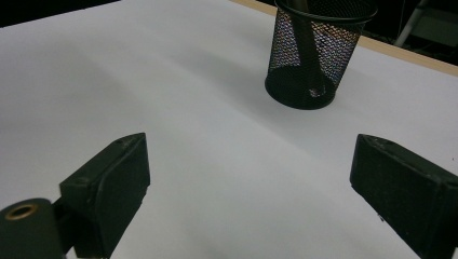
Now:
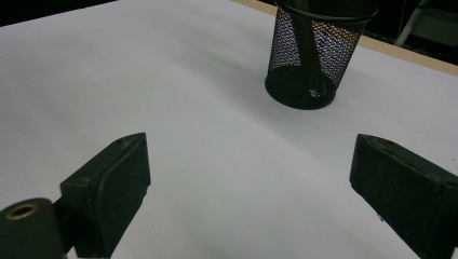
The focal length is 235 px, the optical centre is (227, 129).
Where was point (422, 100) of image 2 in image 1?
[422, 100]
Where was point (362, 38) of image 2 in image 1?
[361, 38]
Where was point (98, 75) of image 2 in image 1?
[99, 75]
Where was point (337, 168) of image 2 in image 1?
[337, 168]
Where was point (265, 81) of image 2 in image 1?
[265, 81]
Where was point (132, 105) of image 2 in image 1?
[133, 105]
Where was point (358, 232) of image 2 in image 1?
[357, 231]
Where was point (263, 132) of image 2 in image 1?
[263, 132]
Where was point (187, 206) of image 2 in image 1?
[188, 205]
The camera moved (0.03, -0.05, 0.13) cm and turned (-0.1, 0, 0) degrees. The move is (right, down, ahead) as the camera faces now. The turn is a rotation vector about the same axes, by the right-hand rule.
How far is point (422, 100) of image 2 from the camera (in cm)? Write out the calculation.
In image 1: (422, 100)
Lens distortion: small
Without the rotation = (422, 100) rotated by (0.1, 0, 0) degrees = (422, 100)
Shift in x = 422 - 422 = 0 px, too small to triangulate
Depth by eye ≈ 27.1 cm
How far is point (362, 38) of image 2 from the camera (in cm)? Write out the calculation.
In image 1: (361, 38)
Lens distortion: small
Without the rotation = (361, 38) rotated by (0.1, 0, 0) degrees = (361, 38)
Shift in x = 361 - 362 = -1 px, too small to triangulate
Depth by eye ≈ 43.7 cm
